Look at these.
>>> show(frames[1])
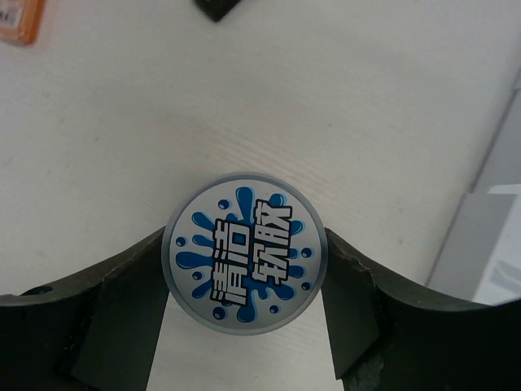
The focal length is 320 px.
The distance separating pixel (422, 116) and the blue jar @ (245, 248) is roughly 7 inches.
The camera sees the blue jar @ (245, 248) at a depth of 5 inches.
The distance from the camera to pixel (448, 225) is 9 inches.
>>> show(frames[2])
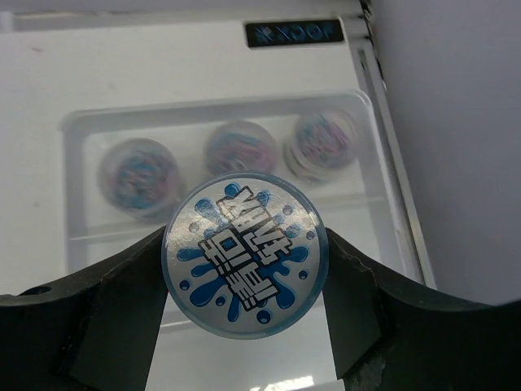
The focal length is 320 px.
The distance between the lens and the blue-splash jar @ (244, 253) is 5 inches.
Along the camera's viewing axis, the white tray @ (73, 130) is 11 inches out.
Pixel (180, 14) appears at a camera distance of 14 inches.
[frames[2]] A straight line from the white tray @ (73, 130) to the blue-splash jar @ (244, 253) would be 9 inches long.
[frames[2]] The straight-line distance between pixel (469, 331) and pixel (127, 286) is 3 inches.
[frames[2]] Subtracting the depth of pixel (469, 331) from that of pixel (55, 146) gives 10 inches.
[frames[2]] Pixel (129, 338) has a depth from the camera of 4 inches.
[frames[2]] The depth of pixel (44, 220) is 11 inches.
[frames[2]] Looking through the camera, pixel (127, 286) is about 4 inches away.
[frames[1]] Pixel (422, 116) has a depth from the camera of 9 inches.
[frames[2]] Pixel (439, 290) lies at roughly 13 inches from the camera.
